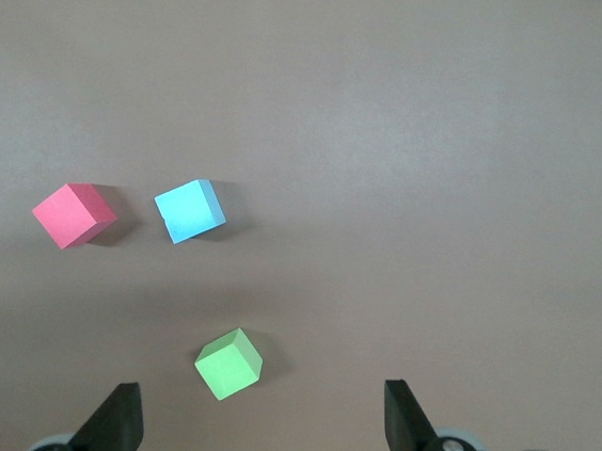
Q1. width check, the light blue block at column 189, row 209 vs 1 inch: is it wider
A1. yes

Q2. Can you estimate how wide the green block at column 230, row 364 actually is?
A2. 3.0 inches

Q3. Let me know the depth of the red block at column 73, row 214.
A3. 19.7 inches

